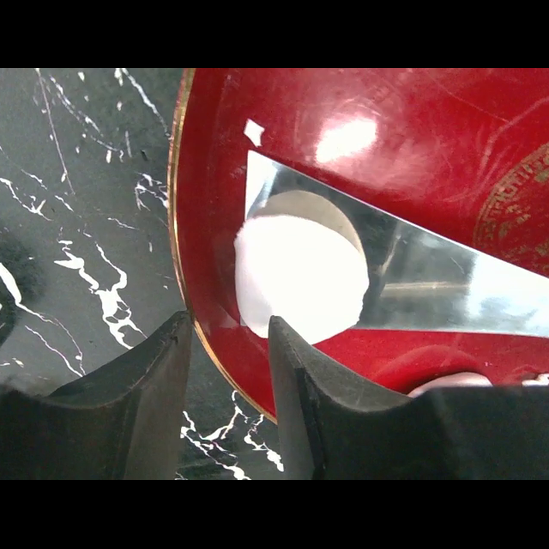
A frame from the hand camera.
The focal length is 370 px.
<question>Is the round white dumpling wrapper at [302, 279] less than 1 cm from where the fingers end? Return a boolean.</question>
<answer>False</answer>
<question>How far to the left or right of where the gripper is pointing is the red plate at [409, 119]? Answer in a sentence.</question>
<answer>It comes to 6.2 cm to the right.</answer>
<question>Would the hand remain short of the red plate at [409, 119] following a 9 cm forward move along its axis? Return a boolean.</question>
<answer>False</answer>
